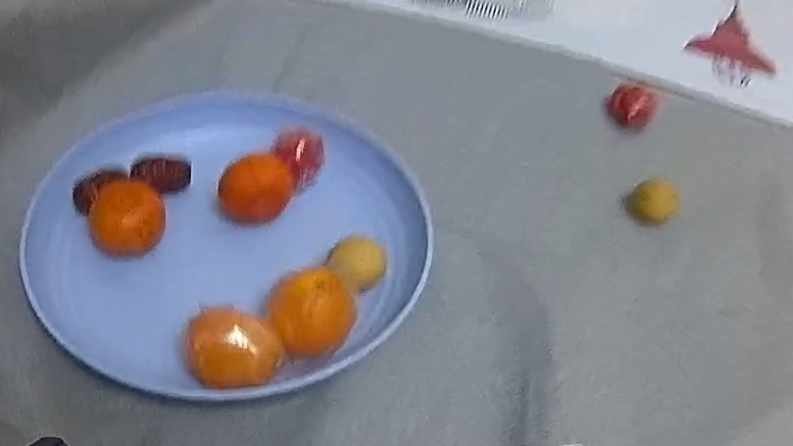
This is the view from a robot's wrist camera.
<question>For the part of the blue plate at 121,313 to be kept by the crop, which half of the frame should be trimmed off, left or right?</question>
<answer>Right.</answer>
<question>Which side edge of the frame is the blue plate at 121,313 farthest from: left or right?</question>
<answer>Right.</answer>
